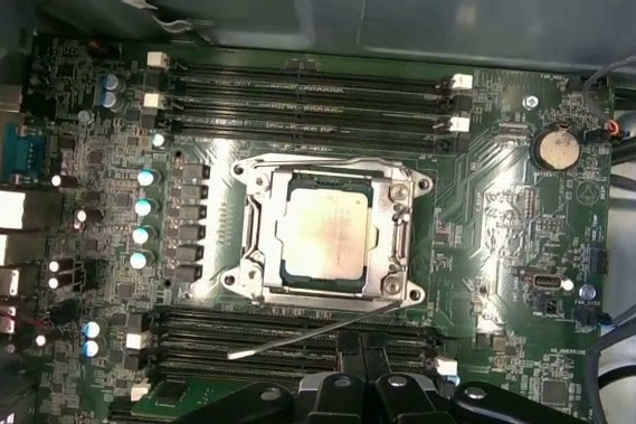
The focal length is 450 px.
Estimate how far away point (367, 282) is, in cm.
21.7
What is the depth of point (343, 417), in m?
0.09
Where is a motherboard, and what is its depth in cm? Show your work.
Position in the image: (257, 196)
Endpoints: (44, 240), (606, 262)
Apparent size = sqrt((606 - 44)^2 + (262 - 240)^2) = 562 px
Actual size ≈ 28.5 cm
Distance = focal length * actual size / apparent size = 450 * 28.5 / 562 = 22.8 cm
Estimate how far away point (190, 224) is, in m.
0.22
